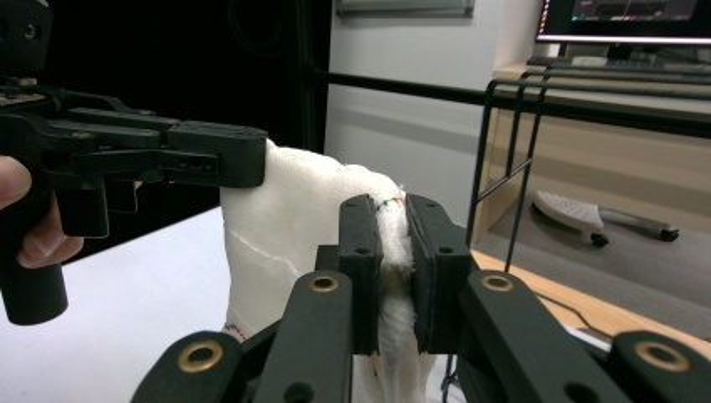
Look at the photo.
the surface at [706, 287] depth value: 1.364 m
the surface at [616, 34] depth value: 1.383 m
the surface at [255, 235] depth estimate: 0.172 m
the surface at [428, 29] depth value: 1.417 m
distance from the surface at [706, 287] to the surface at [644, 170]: 0.617 m
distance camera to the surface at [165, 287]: 0.440 m
